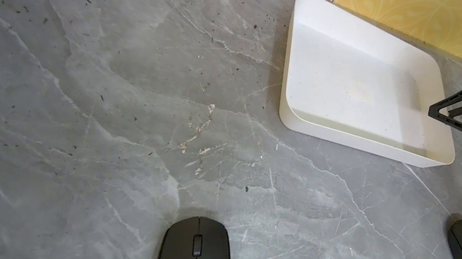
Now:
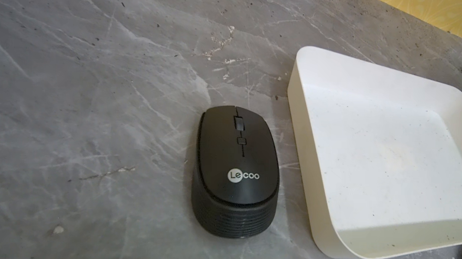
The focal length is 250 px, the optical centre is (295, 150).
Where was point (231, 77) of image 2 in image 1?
[204, 171]
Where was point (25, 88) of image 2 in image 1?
[7, 216]
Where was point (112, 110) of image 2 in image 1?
[85, 229]
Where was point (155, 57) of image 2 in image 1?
[129, 159]
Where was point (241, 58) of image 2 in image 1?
[217, 146]
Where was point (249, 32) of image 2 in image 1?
[229, 108]
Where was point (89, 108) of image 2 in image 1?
[64, 230]
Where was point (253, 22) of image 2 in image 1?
[236, 95]
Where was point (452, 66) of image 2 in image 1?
hidden
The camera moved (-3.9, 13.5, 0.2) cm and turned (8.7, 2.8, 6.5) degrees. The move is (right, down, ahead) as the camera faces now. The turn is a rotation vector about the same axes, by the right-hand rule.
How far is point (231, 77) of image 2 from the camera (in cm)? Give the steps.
Match in image 1: (204, 171)
Lens distortion: small
Without the rotation = (204, 171) rotated by (-8.7, -2.8, -6.5) degrees = (192, 222)
Parallax in y = 222 - 77 = 145 px
Pixels from centre = 222 - 150 = 72 px
Depth = (focal length · move down - pixels from centre · move ahead) / parallax = (250 · 13.5 - 72 · 0.2) / 145 = (3375 - 14.4) / 145 = 3360.6 / 145 = 23.2 cm
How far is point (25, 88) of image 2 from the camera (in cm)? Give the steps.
Match in image 1: (7, 216)
Lens distortion: small
Without the rotation = (7, 216) rotated by (-8.7, -2.8, -6.5) degrees = (-32, 303)
Parallax in y = 303 - 88 = 215 px
Pixels from centre = 303 - 150 = 153 px
Depth = (focal length · move down - pixels from centre · move ahead) / parallax = (250 · 13.5 - 153 · 0.2) / 215 = (3375 - 30.6) / 215 = 3344.4 / 215 = 15.6 cm
